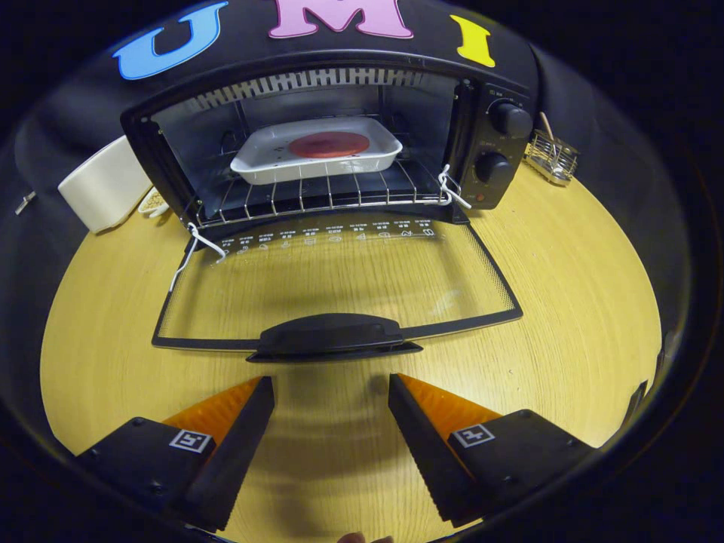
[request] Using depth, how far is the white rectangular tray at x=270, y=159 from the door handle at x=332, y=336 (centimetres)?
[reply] 16.8
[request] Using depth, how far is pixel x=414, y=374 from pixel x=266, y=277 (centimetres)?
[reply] 16.2
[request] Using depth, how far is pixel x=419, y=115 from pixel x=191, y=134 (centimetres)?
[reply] 24.0
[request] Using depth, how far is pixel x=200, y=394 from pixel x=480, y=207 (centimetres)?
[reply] 33.8
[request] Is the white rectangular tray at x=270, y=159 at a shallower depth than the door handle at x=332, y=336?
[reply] no
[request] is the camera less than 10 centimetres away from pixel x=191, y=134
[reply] no
